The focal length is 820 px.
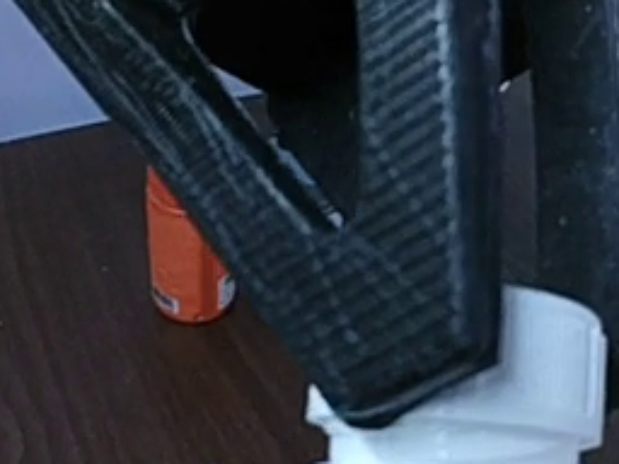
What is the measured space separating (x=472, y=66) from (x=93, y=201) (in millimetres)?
551

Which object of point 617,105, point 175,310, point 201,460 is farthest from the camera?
point 175,310

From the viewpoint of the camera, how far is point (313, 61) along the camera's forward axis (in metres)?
0.133

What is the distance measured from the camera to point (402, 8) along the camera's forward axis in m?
0.066

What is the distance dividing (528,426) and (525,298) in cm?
1.1

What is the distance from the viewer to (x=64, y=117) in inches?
28.53

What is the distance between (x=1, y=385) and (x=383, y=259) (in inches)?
17.14

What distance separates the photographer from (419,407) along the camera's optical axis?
0.066 meters

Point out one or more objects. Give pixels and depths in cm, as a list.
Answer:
- cap [542, 383]: 6.7 cm

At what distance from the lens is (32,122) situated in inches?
28.07

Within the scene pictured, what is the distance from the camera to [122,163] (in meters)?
0.630

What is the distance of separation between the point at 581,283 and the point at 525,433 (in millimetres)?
32

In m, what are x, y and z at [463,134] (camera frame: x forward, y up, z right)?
(0.063, 0.008, 0.012)

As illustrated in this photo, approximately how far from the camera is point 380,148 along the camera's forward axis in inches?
2.62

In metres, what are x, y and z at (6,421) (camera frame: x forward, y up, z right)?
(0.432, -0.103, -0.172)

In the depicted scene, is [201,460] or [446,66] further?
[201,460]

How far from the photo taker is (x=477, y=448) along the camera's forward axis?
6.6 centimetres

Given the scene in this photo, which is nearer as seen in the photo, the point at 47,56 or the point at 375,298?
the point at 375,298
